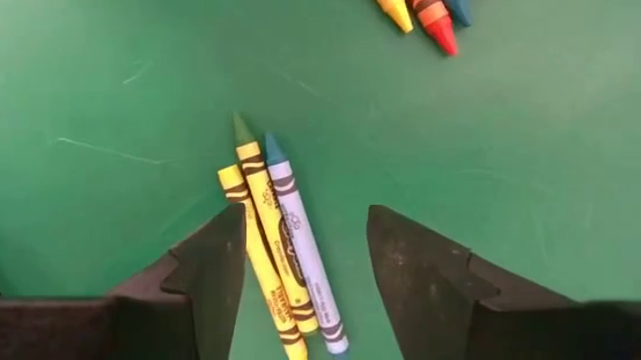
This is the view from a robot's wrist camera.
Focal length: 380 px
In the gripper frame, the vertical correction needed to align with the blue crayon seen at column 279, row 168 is 2 mm up.
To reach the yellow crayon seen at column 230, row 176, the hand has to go left.
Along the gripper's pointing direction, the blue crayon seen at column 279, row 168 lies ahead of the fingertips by 35 mm.
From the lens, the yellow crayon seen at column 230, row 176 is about 145 mm away.
